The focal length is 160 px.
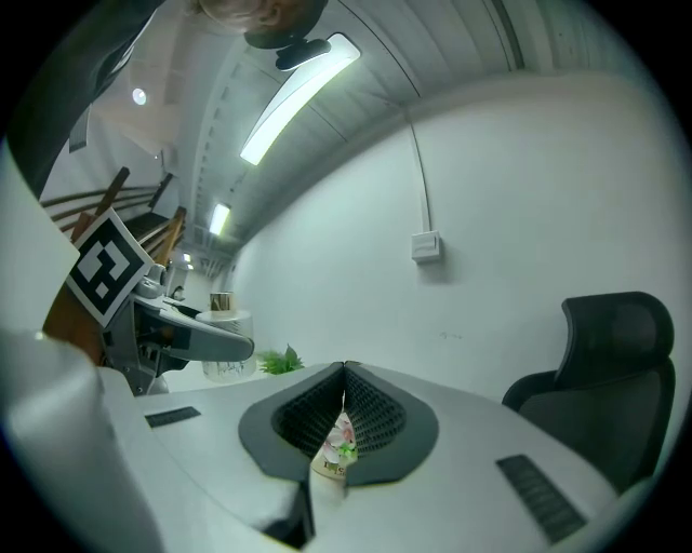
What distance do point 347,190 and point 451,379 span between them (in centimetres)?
98.4

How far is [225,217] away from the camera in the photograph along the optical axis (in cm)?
213.3

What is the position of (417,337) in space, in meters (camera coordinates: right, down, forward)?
(0.211, 0.185, 0.444)

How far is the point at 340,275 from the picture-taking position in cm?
73.6

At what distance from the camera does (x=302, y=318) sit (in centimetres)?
82.8

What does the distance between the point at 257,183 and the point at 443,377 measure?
230.8 cm

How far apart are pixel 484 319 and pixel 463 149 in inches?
25.57

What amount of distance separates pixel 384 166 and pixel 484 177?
497 millimetres

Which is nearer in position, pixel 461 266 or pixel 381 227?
pixel 461 266

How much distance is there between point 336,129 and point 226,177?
1.466 meters

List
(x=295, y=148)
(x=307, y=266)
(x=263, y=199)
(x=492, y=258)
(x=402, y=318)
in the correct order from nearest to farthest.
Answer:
(x=492, y=258) → (x=402, y=318) → (x=307, y=266) → (x=295, y=148) → (x=263, y=199)

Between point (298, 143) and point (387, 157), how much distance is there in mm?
951

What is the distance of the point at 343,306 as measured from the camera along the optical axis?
67.4 centimetres

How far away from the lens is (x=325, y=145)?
1203 mm

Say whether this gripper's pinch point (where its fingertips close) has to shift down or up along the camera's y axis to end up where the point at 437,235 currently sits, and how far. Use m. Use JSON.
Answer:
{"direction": "up", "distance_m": 0.177}

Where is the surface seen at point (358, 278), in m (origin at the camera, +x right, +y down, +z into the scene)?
(0.048, 0.011, 0.667)

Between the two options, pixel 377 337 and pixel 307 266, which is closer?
pixel 377 337

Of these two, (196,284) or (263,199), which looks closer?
(263,199)

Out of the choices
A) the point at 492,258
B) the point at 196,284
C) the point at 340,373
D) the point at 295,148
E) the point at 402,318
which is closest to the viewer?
the point at 340,373

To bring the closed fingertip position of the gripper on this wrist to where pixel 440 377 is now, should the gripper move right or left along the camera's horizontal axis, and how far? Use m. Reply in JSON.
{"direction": "right", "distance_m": 0.261}

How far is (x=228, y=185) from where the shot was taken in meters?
1.651

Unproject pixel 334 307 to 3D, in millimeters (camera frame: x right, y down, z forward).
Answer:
(-53, 140, 703)

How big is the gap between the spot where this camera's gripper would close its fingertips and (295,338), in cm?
81.2

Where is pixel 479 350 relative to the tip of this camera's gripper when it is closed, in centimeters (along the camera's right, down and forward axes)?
(34.0, 13.6, 21.5)

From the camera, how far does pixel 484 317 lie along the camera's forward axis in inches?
13.26

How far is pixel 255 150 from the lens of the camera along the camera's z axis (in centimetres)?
112.1

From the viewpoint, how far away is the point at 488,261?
364mm
